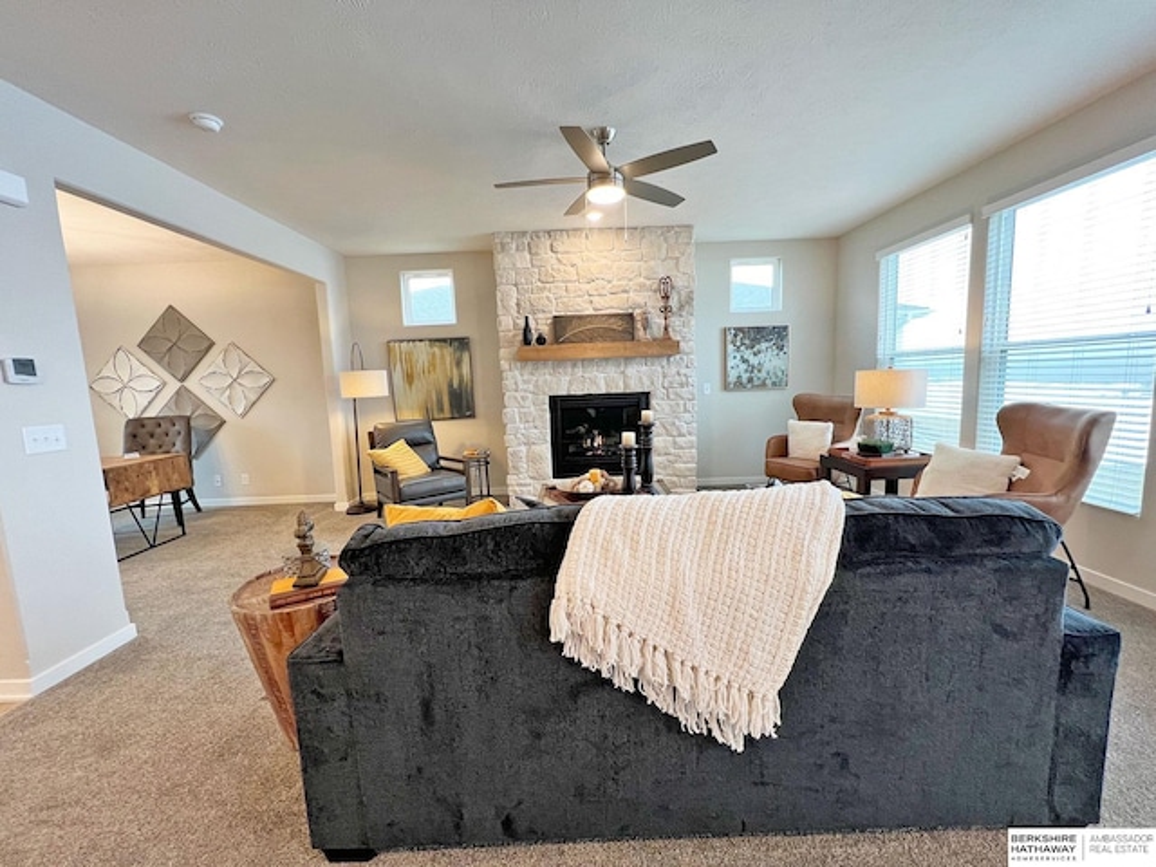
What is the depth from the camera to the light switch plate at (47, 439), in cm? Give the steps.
Opposite edges: (23, 442), (66, 437)
Physical span parallel to the image plane ≈ 18.7 cm
Span in pixels = √((66 - 23)² + (442 - 437)²) = 43 px
Focal length ≈ 490 px
Depth = focal length · physical span / span in pixels = 490 · 18.7 / 43 = 213.1 cm
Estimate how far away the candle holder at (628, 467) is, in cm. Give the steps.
Opposite edges: (628, 446), (628, 494)
Physical span parallel to the image plane ≈ 29.6 cm
Span in pixels = 494 - 446 = 48 px
Depth = focal length · physical span / span in pixels = 490 · 29.6 / 48 = 302.2 cm
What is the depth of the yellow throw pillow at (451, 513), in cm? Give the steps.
Opposite edges: (382, 515), (504, 506)
Physical span parallel to the image plane ≈ 39.5 cm
Span in pixels = √((504 - 382)² + (515 - 506)²) = 122 px
Depth = focal length · physical span / span in pixels = 490 · 39.5 / 122 = 158.6 cm
